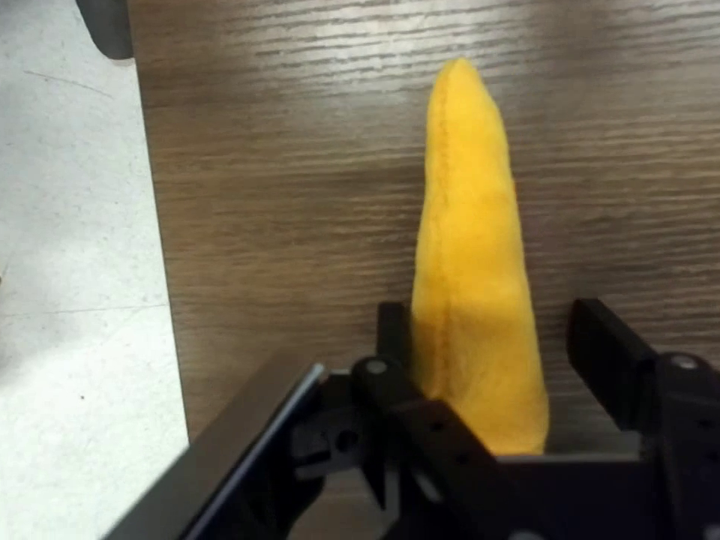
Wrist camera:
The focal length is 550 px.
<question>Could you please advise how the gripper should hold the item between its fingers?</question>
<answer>Gently, around its wider end</answer>
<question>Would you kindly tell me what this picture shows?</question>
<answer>A yellow-orange, tapered plush item lies on a brown wood-grain surface between the black fingers of a gripper, with a pale floor visible to the left.</answer>
<question>So how far is the carrot plush toy located at 475,254 from the point at 628,73? Tell me briefly.</question>
<answer>I get 6.9 centimetres.</answer>
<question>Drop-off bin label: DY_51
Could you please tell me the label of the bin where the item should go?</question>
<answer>The item should go in the bin labelled DY_51.</answer>
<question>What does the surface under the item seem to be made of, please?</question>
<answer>Wood or wood-look laminate</answer>
